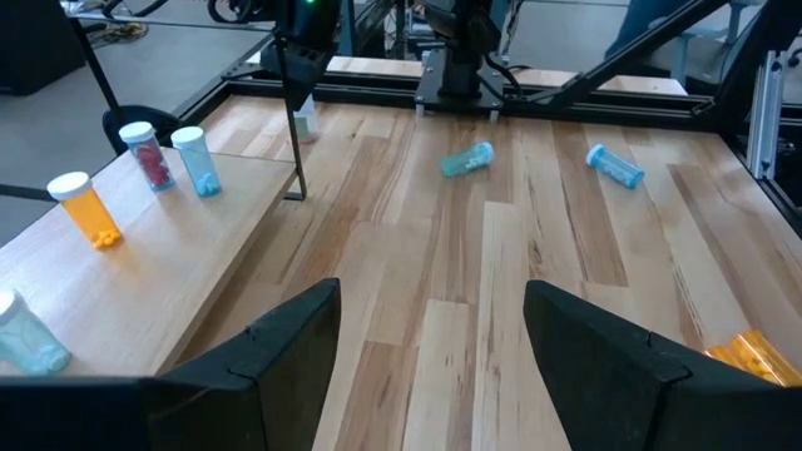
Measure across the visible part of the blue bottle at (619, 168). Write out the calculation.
Real size ≈ 6.5 cm
Opposite edges: (589, 151), (639, 180)
Size in pixels = √((639 - 589)² + (180 - 151)²) = 58 px
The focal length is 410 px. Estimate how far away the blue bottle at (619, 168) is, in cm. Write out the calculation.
Depth = focal length × real size / size in pixels = 410 × 6.5 / 58 = 45.9 cm
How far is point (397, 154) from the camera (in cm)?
51.8
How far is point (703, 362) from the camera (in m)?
0.064
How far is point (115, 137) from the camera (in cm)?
52.4
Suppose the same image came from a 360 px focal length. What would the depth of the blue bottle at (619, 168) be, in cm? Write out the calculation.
Depth = focal length × real size / size in pixels = 360 × 6.5 / 58 = 40.3 cm
